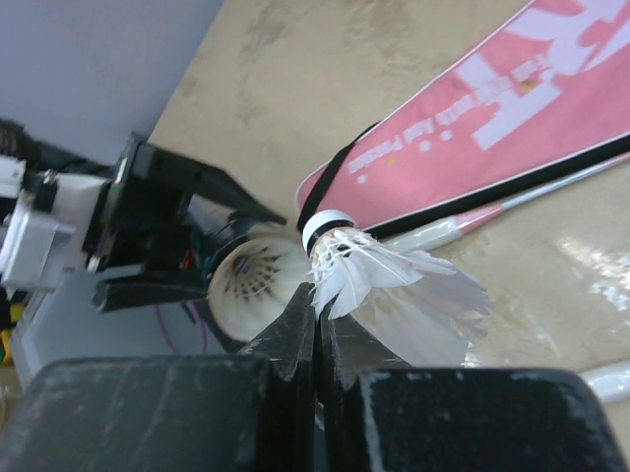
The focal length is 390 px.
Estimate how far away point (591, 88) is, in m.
0.341
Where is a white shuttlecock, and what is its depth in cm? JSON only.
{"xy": [411, 299], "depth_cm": 14.7}
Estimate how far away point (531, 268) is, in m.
0.362
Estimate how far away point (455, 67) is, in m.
0.419
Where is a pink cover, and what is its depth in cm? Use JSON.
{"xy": [538, 95], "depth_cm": 36.5}
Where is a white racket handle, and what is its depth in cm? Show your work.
Position in the image: (608, 381)
Edge pixels: (604, 366), (613, 401)
Span in the image = √((613 − 604)² + (401 − 366)²) = 36 px
Real span ≈ 2.7 cm
Depth = focal length × real span / span in the image = 390 × 2.7 / 36 = 29.2 cm
